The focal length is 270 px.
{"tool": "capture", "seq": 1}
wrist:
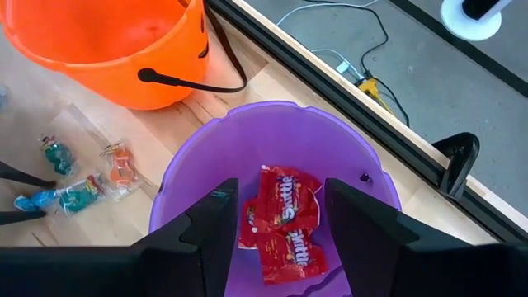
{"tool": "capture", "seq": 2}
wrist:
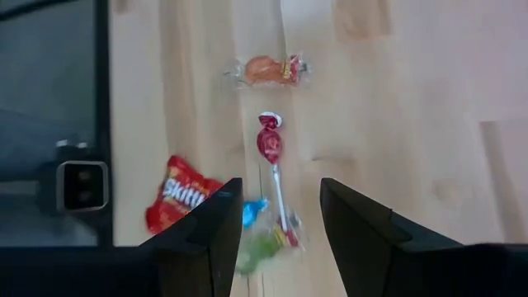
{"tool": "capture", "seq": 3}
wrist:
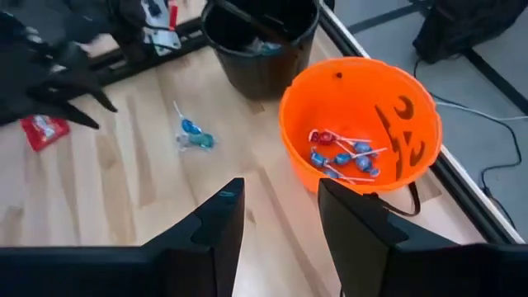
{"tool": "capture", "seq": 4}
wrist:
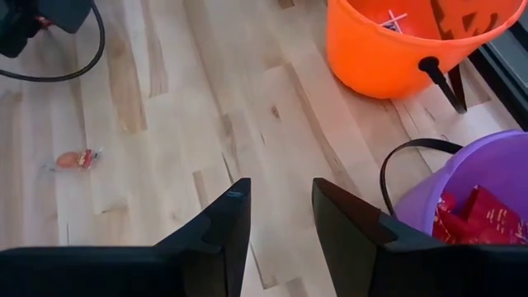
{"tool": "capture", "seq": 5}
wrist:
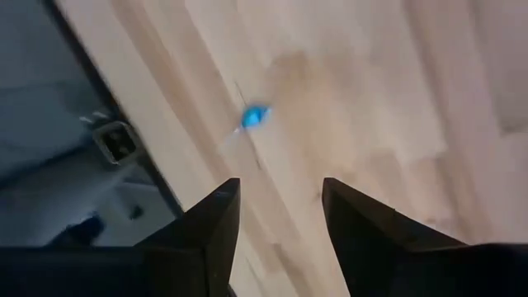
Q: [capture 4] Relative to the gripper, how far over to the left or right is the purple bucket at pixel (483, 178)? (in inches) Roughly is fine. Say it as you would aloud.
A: eight inches right
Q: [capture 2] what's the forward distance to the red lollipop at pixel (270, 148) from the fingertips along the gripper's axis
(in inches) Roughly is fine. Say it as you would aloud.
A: four inches
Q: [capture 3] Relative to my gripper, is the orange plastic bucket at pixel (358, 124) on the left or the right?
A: right
